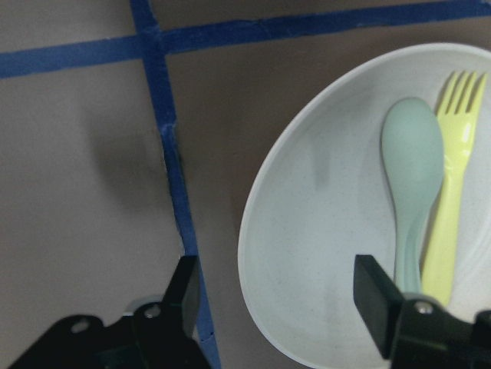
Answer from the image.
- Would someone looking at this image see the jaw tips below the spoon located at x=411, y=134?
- Yes.
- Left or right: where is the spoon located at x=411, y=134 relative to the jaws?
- Right.
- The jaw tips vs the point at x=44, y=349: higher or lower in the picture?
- Higher.
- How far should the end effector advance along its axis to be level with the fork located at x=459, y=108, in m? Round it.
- About 0.06m.
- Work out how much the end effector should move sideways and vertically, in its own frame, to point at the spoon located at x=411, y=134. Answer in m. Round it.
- Right: 0.07m / up: 0.06m.
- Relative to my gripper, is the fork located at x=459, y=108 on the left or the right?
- Right.
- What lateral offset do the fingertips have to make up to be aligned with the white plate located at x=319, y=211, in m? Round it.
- Right: 0.03m.
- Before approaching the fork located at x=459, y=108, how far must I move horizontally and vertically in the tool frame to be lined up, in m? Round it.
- Right: 0.10m / up: 0.07m.
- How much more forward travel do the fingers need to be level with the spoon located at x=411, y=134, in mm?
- About 50mm.
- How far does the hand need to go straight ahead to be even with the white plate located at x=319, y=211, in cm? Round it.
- About 6cm.
